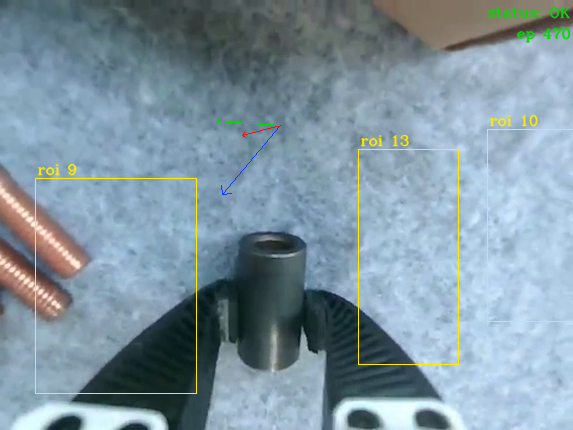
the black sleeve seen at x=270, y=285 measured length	3.8 cm
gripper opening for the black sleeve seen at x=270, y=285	1.8 cm
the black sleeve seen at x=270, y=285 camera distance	10.3 cm
